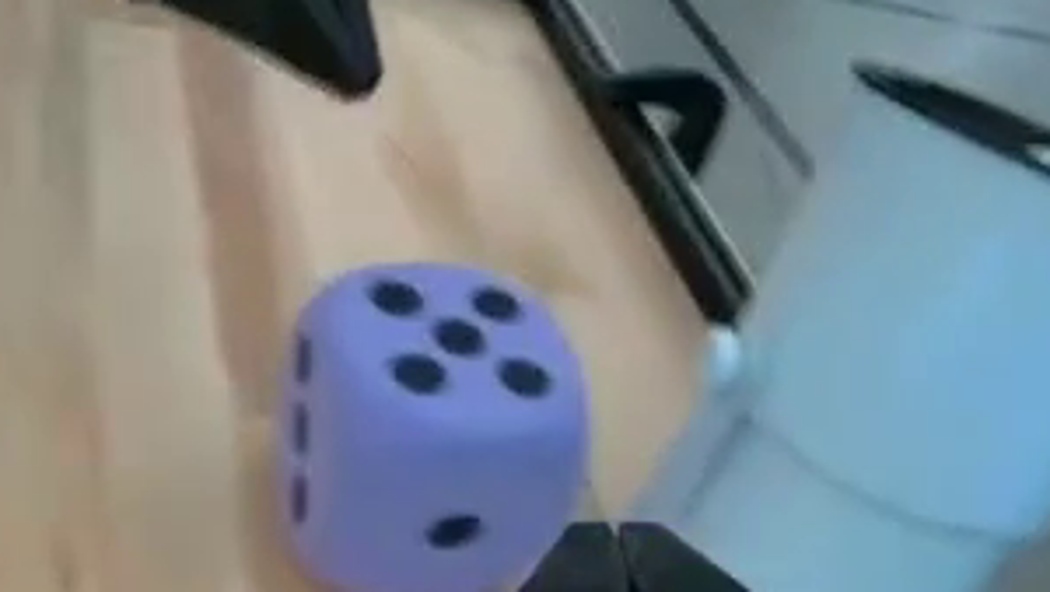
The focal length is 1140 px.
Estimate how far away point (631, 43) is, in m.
2.779
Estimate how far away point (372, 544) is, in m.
0.338
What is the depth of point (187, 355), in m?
0.416
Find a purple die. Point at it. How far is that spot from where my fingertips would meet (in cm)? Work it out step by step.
Where the fingertips would meet: at (620, 564), depth ~ 10.9 cm
Purple die: at (432, 390), depth ~ 32.8 cm
Ahead = object depth - fingertip depth = 32.8 - 10.9 = 21.9 cm
Right of the fingertips ~ -3.3 cm
Down from the fingertips ~ -1.3 cm
Total distance = sqrt(ahead**2 + right**2 + down**2) = sqrt(21.9**2 + (-3.3)**2 + (-1.3)**2) = 22.2 cm
